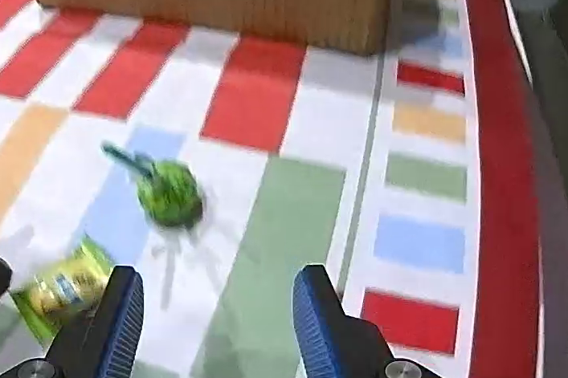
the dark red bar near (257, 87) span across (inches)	1.7
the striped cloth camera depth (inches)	8.8
